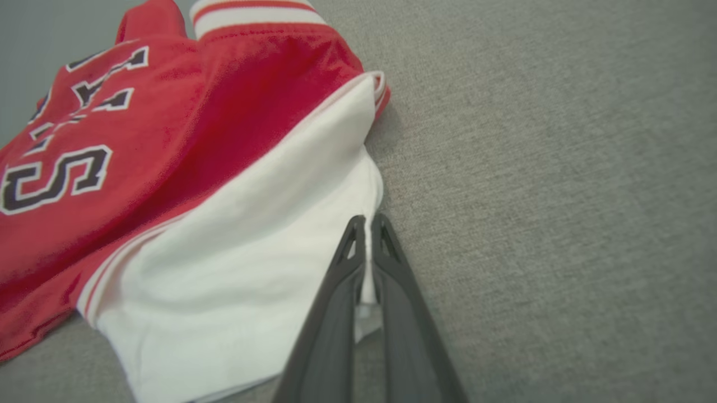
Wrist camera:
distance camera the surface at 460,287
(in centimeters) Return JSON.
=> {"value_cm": 9.1}
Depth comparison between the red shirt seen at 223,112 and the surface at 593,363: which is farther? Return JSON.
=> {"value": "red shirt seen at 223,112"}
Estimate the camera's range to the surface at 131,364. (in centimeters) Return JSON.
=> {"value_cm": 9.5}
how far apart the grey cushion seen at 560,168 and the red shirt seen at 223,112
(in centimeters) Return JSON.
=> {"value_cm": 13.1}
